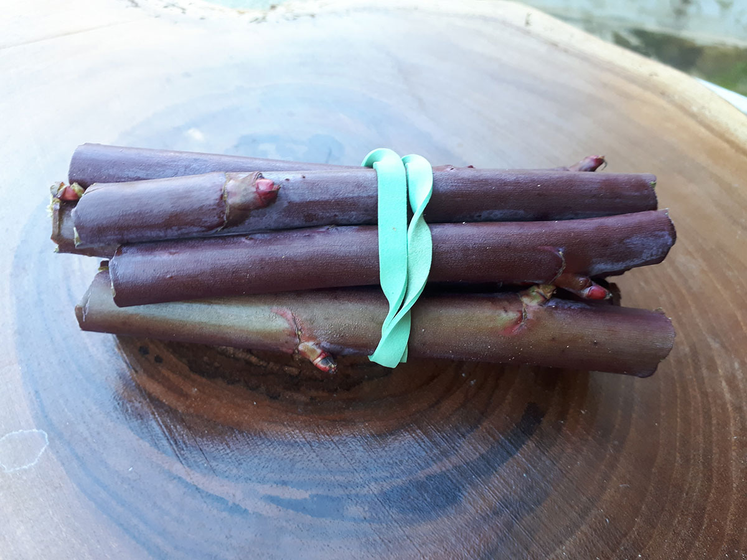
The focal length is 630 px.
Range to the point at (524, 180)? approx. 16.5 centimetres
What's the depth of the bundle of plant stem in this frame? approx. 15.5 centimetres
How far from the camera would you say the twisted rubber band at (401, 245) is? approx. 15.4 centimetres
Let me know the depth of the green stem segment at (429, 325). approx. 16.1 centimetres
